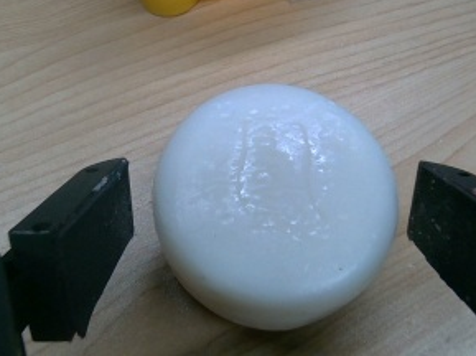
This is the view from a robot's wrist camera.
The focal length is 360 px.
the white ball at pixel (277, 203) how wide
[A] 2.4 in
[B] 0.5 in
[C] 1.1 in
A
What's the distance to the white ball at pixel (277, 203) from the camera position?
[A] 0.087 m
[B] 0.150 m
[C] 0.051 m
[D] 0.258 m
A
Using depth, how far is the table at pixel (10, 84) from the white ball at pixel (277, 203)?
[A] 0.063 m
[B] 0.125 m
B
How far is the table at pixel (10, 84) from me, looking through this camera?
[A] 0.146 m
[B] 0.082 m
A
